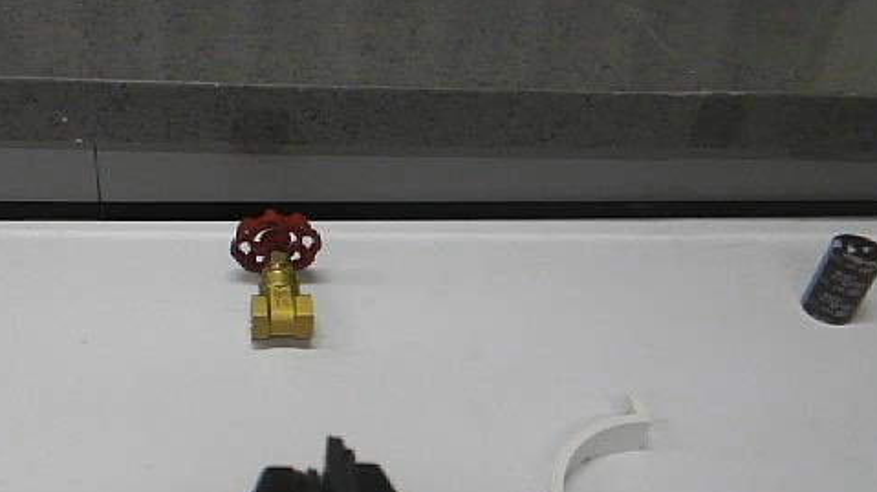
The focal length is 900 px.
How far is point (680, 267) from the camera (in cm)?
56.9
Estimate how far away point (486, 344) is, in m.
0.503
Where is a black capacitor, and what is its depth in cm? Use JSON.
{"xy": [852, 262], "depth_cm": 51.1}
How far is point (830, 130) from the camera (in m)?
0.566
